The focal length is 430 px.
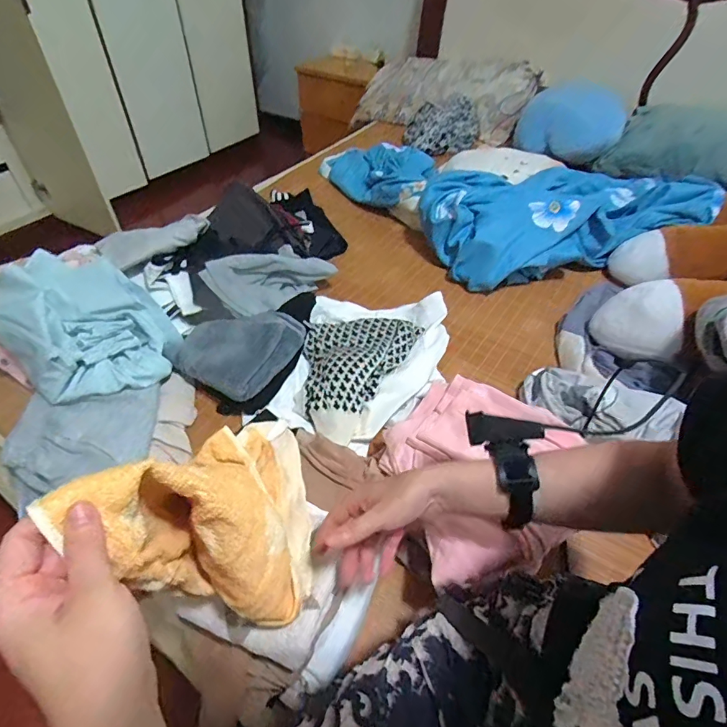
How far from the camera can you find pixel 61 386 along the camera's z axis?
67.3cm

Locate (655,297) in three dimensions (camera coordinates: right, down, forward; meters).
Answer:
(0.507, -0.115, 0.755)

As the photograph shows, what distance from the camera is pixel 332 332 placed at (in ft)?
2.696

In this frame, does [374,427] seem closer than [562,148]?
Yes

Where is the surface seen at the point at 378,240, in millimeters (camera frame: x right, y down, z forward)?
(38, -310, 1098)

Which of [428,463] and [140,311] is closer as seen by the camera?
[428,463]

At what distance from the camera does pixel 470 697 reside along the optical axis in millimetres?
343

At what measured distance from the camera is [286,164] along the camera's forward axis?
238.8cm

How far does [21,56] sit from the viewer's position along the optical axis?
4.620ft

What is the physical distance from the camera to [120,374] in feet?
2.273

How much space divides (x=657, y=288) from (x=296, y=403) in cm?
66.7

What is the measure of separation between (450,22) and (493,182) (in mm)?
1120

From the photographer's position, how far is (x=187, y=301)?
79.6cm

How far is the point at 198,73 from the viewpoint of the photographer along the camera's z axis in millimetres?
2019

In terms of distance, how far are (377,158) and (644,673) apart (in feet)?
4.395

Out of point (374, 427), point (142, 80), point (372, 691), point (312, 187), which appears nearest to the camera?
point (372, 691)

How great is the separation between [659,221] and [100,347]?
46.61 inches

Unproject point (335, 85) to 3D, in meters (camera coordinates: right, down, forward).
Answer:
(-0.113, -1.133, 1.771)

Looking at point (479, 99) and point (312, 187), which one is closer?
point (312, 187)

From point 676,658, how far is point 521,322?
78.5 centimetres

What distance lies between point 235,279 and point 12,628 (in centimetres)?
69.1

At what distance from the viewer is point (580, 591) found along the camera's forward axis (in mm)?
408

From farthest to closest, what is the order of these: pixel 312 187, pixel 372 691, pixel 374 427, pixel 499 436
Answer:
1. pixel 312 187
2. pixel 374 427
3. pixel 499 436
4. pixel 372 691
